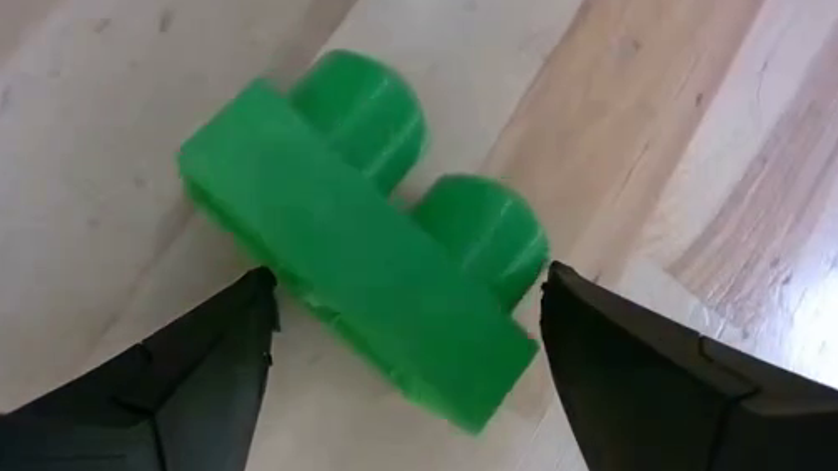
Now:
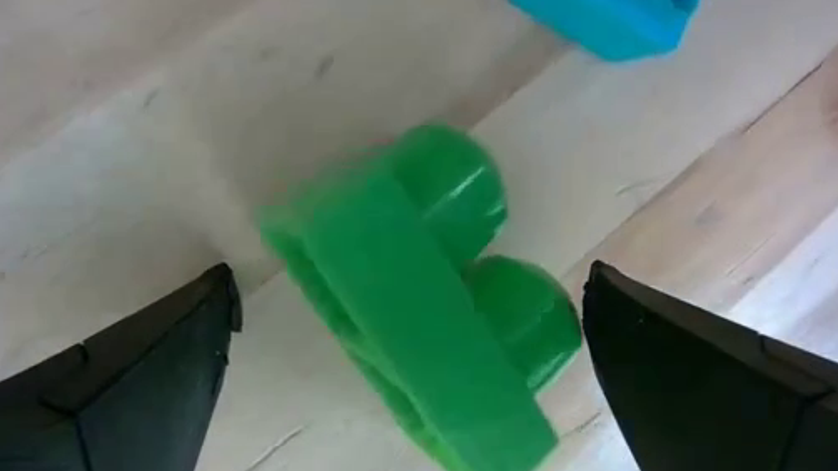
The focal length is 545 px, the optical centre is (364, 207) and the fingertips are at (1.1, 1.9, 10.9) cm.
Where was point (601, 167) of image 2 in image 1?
[488, 33]
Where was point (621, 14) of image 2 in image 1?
out of view
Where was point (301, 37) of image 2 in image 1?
[132, 2]
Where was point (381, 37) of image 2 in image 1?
out of view
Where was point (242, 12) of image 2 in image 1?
[71, 0]
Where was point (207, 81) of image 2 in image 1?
[56, 67]
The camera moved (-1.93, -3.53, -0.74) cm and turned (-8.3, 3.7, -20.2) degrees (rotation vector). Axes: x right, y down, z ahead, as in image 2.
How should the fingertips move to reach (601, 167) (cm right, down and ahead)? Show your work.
In image 1: (488, 33)
Lens distortion: small
Corrected for the turn = (488, 33) rotated by (8.3, -3.7, 20.2) degrees = (526, -3)
Parallax in y = -3 - 167 = -170 px
Pixels from centre = -3 - 207 = -210 px
Depth = (focal length * move down - pixels from centre * move ahead) / parallax = (545 * (-3.53) - (-210) * (-0.74)) / (-170) = (-1923.85 - 155.4) / (-170) = -2079.25 / (-170) = 12.2 cm
Right of the camera = (x - centre x) * depth / focal length = (601 - 364) * 12.2 / 545 = 5.3 cm
Down from the camera = (y - centre y) * depth / focal length = (167 - 207) * 12.2 / 545 = -0.9 cm
Offset = (right, down, depth) - fingertips = (5.3, -0.9, 12.2) - (1.1, 1.9, 10.9) = (4.2, -2.8, 1.3) cm
If I closed now, would that point be between the fingertips? no
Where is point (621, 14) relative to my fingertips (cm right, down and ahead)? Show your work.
In image 1: out of view, so can't triangulate
Estimated depth ~ 10.0 cm
Right of the camera = (x - centre x) * depth / focal length = (621 - 364) * 10.0 / 545 = 4.7 cm
Down from the camera = (y - centre y) * depth / focal length = (14 - 207) * 10.0 / 545 = -3.5 cm
Offset = (right, down, depth) - fingertips = (4.7, -3.5, 10.0) - (1.1, 1.9, 10.9) = (3.6, -5.4, -0.9) cm
If I closed now, would that point be between the fingertips? no
